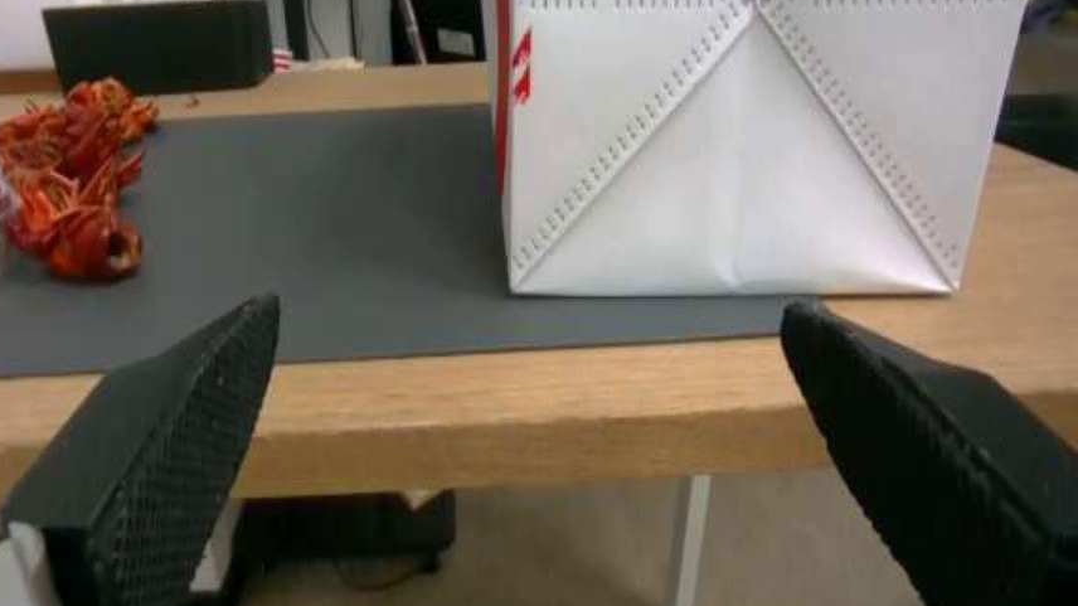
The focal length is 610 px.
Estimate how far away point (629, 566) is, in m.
1.327
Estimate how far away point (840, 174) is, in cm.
26.2
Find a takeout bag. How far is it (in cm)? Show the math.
Location: (751, 72)
Edge pixels: (508, 64), (1010, 64)
Apparent size = 1010 - 508 = 502 px
Physical size ≈ 19.9 cm
Distance = focal length × physical size / apparent size = 610 × 19.9 / 502 = 24.2 cm
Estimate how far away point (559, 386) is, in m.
0.235
